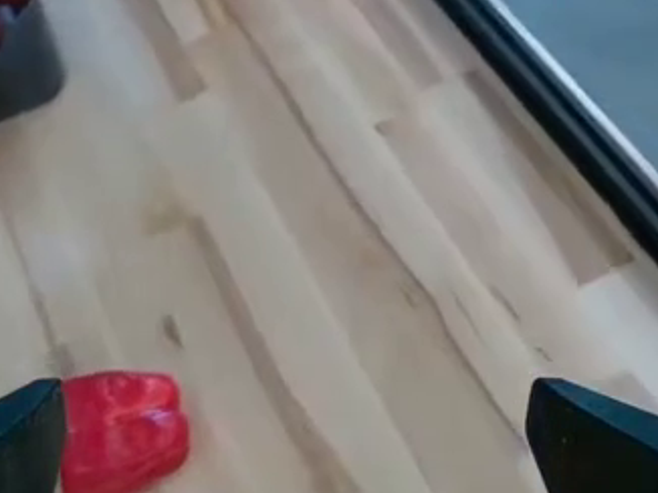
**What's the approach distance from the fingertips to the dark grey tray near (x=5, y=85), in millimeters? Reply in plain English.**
Counting only the direction the gripper points, the dark grey tray near (x=5, y=85) is ahead of the jaw tips by 396 millimeters.

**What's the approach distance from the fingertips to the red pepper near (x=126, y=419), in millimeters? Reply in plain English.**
Only counting the approach direction, the red pepper near (x=126, y=419) is forward of the fingertip plane by 193 millimeters.

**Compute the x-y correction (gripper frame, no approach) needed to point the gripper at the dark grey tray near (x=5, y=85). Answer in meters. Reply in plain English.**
The sideways and vertical offset from the gripper's axis to the dark grey tray near (x=5, y=85) is 0.187 meters to the left and 0.040 meters up.

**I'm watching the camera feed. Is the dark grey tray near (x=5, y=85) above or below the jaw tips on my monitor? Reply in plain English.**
The dark grey tray near (x=5, y=85) appears above the jaw tips in the shot.

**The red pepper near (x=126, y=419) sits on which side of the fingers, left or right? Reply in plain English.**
From the hand's current position, the red pepper near (x=126, y=419) is to the left.

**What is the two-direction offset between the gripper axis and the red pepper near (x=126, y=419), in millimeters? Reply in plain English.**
The sideways and vertical offset from the gripper's axis to the red pepper near (x=126, y=419) is 74 millimeters to the left and 112 millimeters down.

